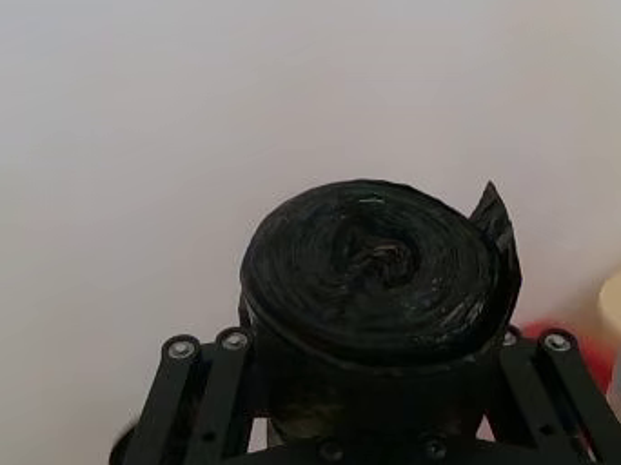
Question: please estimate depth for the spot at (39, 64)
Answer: I'd estimate 277 millimeters.

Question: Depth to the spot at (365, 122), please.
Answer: Maybe 353 millimeters.

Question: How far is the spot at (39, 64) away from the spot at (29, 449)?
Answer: roughly 170 millimeters

